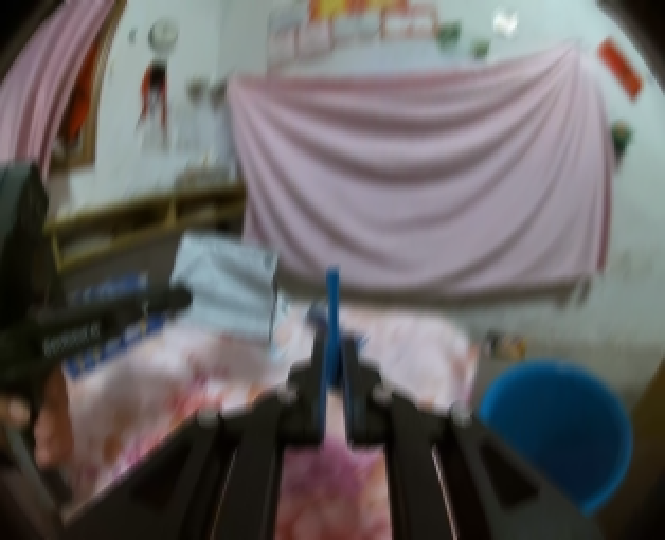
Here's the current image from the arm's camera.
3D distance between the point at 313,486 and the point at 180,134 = 61.2 inches
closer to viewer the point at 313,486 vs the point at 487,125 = the point at 313,486
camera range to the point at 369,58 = 32.8 inches
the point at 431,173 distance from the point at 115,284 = 41.3 inches
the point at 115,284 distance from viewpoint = 12.9 inches
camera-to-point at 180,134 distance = 42.3 inches
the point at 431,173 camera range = 35.4 inches
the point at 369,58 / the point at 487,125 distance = 23.6 inches
